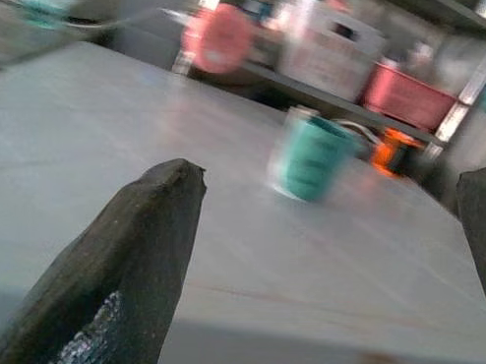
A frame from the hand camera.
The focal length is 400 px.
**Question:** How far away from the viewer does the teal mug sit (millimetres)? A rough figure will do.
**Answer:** 464

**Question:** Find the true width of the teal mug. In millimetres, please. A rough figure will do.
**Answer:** 81

